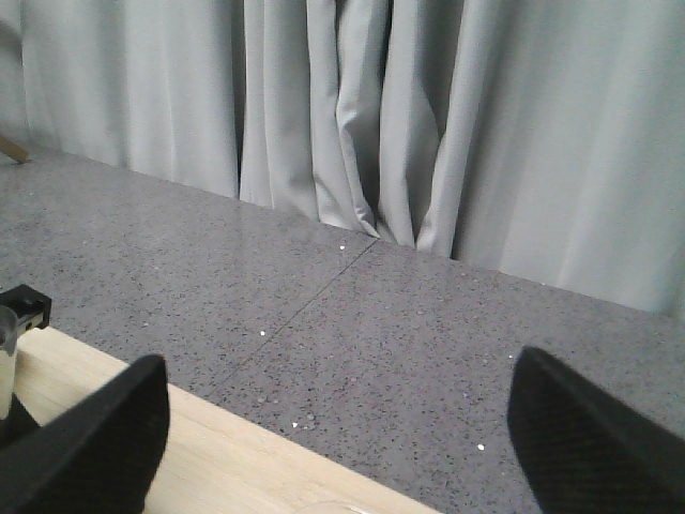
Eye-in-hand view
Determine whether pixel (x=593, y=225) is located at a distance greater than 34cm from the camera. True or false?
true
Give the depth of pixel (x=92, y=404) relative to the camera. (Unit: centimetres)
9.0cm
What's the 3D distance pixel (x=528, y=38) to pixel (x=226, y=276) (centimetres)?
37.1cm
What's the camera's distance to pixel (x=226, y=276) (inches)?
19.8in
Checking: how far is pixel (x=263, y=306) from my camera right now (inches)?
18.2in
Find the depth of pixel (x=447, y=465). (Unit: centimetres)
32.2cm
